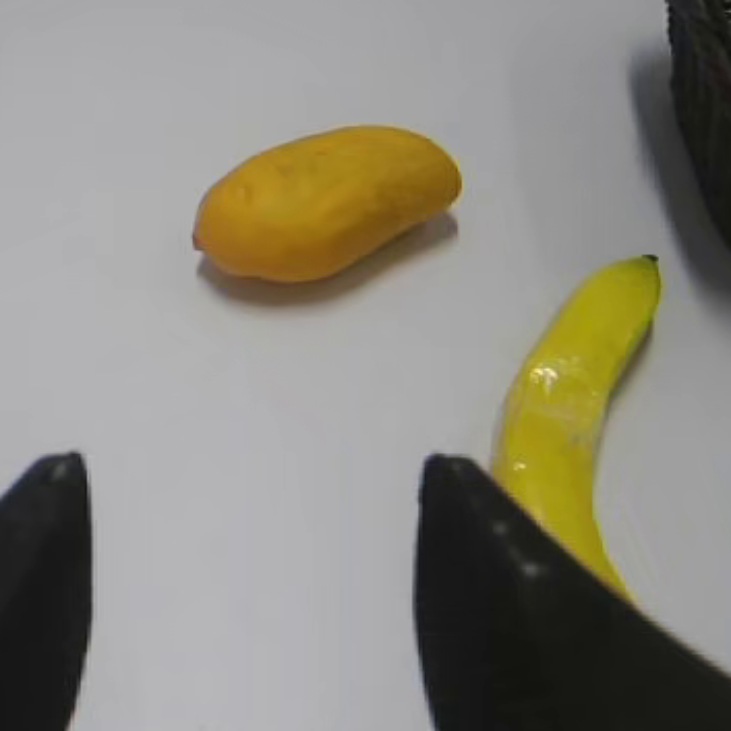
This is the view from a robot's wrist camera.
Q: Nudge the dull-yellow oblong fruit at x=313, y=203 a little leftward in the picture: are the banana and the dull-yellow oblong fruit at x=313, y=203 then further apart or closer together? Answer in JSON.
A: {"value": "further apart"}
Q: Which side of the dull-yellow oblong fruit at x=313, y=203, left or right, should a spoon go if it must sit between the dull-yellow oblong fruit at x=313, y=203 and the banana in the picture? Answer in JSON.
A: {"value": "right"}
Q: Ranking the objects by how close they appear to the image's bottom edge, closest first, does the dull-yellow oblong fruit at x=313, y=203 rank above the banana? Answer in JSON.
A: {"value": "no"}
